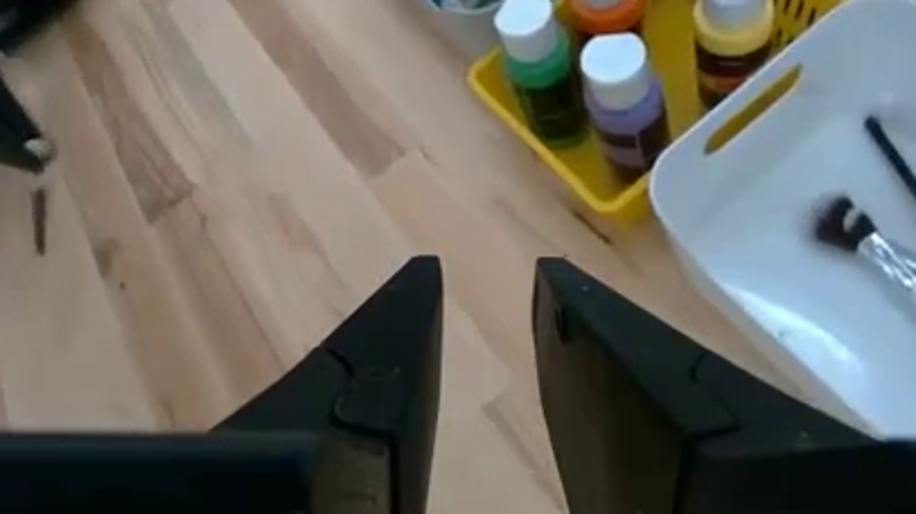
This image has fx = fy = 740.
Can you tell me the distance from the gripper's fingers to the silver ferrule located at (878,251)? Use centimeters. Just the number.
27.8

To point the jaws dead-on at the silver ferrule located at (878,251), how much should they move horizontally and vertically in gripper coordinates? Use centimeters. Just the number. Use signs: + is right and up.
[18.7, -9.1]

